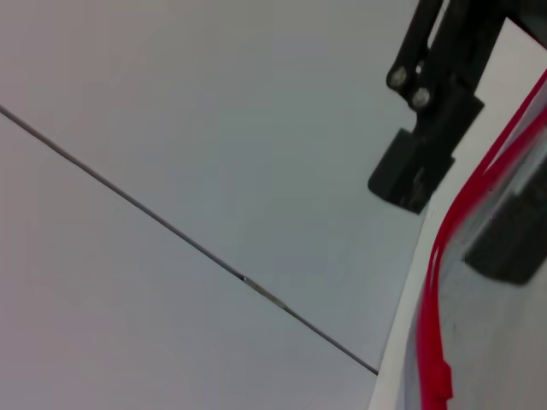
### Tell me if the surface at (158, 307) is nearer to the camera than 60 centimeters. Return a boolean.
True

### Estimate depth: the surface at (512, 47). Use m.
0.541 meters.

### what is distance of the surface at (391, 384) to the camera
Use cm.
42.8 centimeters.

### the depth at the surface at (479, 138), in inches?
20.1 inches.

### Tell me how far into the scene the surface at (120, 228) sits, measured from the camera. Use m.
0.320 meters.

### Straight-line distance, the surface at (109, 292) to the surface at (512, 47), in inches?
18.4 inches.

